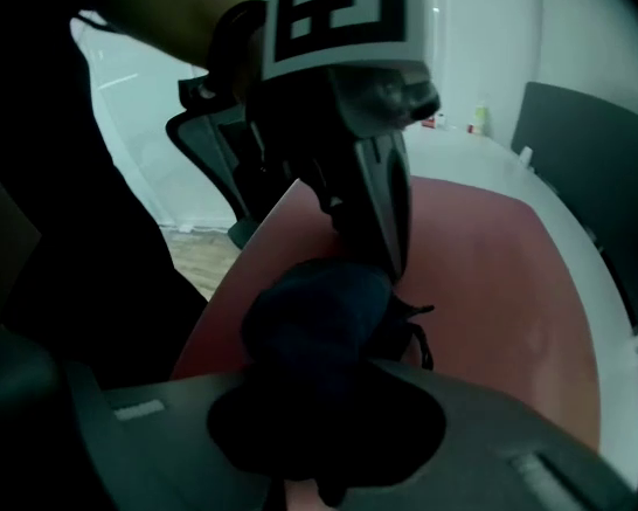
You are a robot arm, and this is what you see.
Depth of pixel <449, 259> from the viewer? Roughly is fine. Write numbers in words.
fourteen centimetres
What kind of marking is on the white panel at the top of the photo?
It has a blocky black-and-white square pattern, like a printed fiducial marker.
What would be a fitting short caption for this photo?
Gripper view over a reddish surface
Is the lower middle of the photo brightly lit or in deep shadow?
It is in deep shadow, with much of the detail lost to black.
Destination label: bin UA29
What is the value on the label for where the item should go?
UA29
